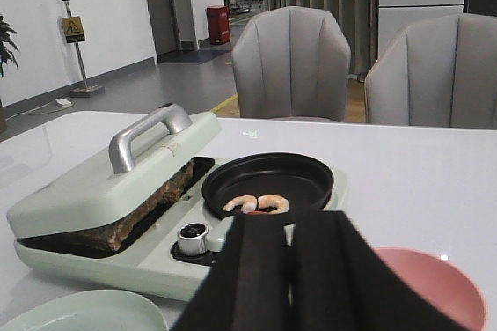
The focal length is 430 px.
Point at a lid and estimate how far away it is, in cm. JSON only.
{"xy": [104, 188], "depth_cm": 43.5}
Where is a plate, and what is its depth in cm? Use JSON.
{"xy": [108, 317], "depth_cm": 44.2}
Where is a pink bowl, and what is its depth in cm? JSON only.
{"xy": [431, 276], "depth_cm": 41.8}
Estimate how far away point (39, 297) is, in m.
0.49
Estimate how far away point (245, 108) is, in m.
1.83
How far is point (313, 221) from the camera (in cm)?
10.5
